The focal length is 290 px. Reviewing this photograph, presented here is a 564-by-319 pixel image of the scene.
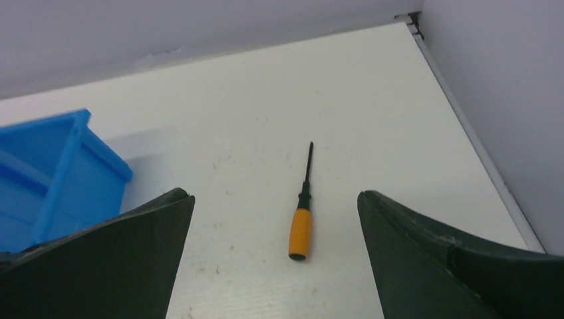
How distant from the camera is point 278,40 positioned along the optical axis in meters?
0.54

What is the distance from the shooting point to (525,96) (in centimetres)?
31.7

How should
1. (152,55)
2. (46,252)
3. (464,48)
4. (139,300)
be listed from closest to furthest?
1. (46,252)
2. (139,300)
3. (464,48)
4. (152,55)

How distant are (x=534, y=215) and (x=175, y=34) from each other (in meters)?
0.61

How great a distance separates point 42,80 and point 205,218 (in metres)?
0.51

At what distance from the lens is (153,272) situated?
0.11 m

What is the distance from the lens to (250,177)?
1.273 feet

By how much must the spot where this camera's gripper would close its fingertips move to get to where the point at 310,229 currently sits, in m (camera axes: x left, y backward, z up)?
(-0.037, -0.174, -0.061)

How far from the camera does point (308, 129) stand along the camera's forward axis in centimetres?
41.5

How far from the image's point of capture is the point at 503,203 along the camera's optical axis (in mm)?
316

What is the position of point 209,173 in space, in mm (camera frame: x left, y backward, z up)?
(99, -404, -20)

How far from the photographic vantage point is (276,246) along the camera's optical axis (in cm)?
33.3

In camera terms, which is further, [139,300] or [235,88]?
[235,88]

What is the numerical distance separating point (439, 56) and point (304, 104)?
0.836 ft

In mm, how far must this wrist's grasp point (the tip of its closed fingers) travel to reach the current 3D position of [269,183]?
230

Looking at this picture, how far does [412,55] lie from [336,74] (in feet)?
0.41

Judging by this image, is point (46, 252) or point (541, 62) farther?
point (541, 62)

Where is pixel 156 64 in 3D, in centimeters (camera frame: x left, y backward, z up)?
(24.0, -55.9, 18.4)

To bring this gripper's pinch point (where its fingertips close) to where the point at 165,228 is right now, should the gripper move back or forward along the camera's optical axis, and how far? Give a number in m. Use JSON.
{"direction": "back", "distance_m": 0.033}

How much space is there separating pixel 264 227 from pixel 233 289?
0.08 m

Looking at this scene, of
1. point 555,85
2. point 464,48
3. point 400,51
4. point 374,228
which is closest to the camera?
point 374,228

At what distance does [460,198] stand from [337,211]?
14.0 centimetres

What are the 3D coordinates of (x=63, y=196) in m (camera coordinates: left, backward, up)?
(0.227, -0.299, -0.039)

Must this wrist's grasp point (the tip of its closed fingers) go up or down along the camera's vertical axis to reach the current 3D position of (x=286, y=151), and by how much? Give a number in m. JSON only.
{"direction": "up", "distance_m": 0.029}

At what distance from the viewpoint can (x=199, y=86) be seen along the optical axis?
0.51m

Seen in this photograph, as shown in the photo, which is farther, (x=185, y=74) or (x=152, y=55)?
(x=152, y=55)

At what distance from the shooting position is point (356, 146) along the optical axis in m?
0.39
